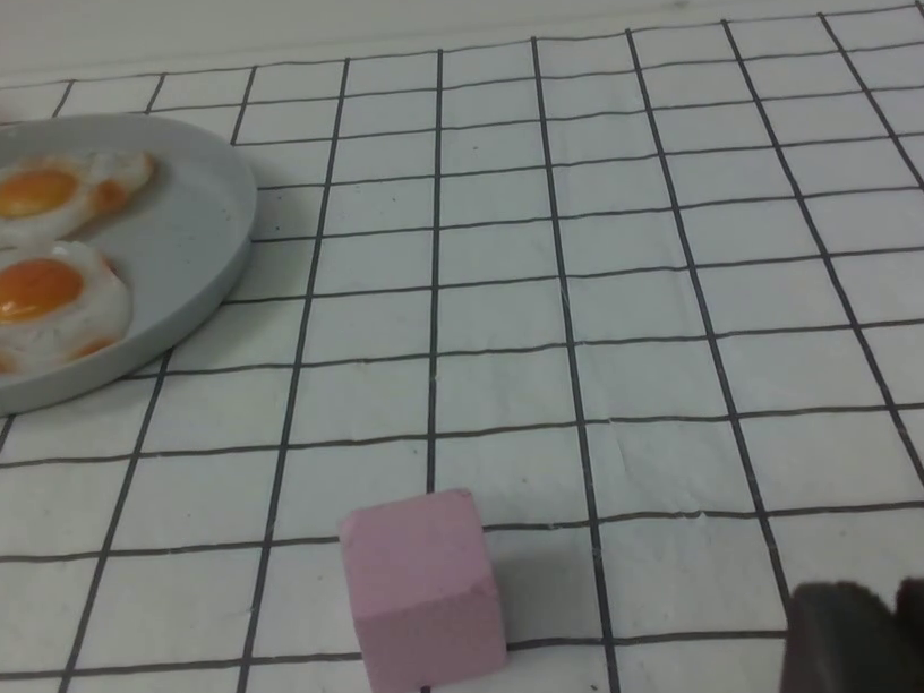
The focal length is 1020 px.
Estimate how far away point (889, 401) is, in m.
0.33
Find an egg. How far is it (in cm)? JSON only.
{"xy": [39, 198], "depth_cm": 43.3}
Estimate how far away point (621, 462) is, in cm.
31.6
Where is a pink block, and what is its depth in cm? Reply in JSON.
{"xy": [416, 558], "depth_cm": 24.7}
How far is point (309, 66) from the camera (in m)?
0.54
